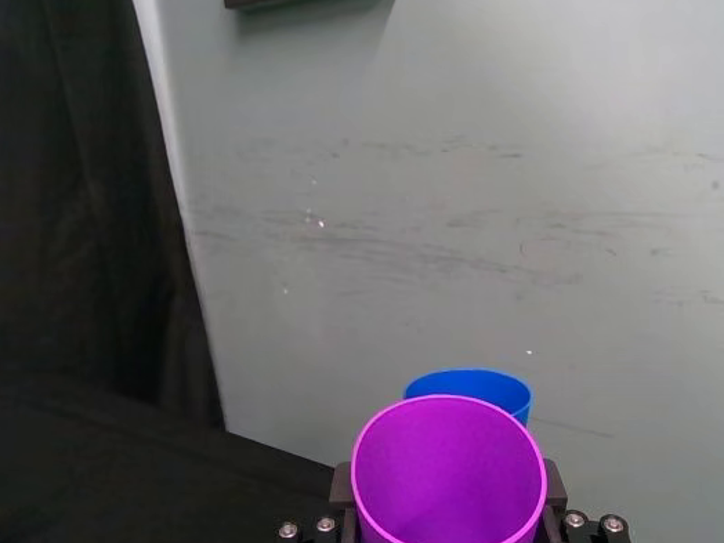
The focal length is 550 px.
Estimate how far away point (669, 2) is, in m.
0.503
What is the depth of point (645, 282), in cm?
58.1
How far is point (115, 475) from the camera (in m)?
0.516
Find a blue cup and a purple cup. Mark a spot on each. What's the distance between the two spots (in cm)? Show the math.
Blue cup: pixel (496, 388), depth ≈ 29.7 cm
Purple cup: pixel (448, 471), depth ≈ 17.3 cm
Difference in the image plane ≈ 3.7 cm
Depth difference = 29.7 - 17.3 = 12.4 cm
Straight-line distance = √(difference in the image plane² + depth difference²) = √(3.7² + 12.4²) = 12.9 cm
